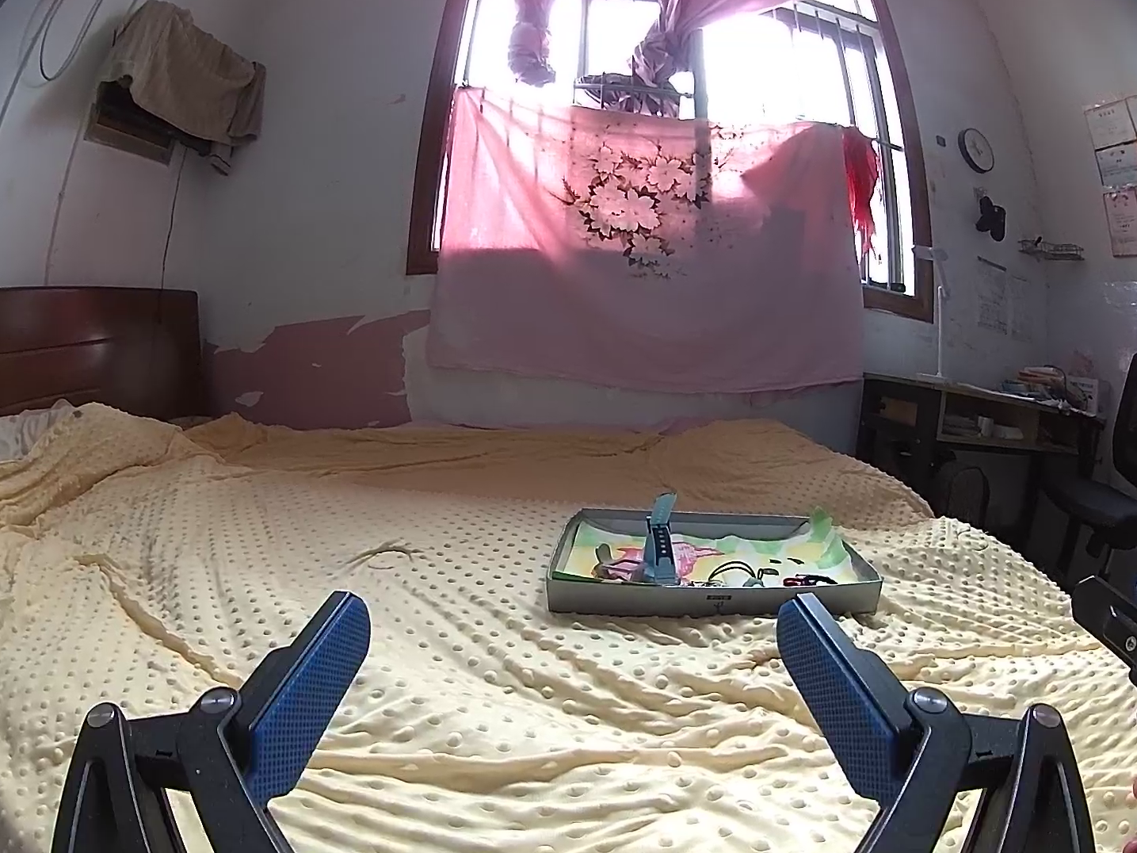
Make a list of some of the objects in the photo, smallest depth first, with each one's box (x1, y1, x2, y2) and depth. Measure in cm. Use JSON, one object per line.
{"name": "gray shallow box", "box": [547, 509, 882, 617], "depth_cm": 45.3}
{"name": "dark wooden desk", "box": [856, 373, 1104, 552], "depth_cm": 110.9}
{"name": "white desk lamp", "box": [912, 246, 951, 382], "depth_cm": 111.9}
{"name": "pink floral curtain", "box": [428, 89, 876, 393], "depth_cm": 134.3}

